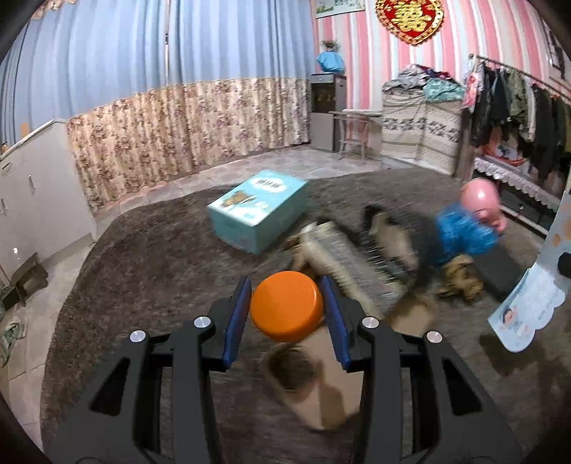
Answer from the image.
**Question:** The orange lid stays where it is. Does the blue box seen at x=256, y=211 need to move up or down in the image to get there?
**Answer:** Down

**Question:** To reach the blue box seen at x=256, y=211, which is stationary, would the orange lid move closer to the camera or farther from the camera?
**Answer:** Farther

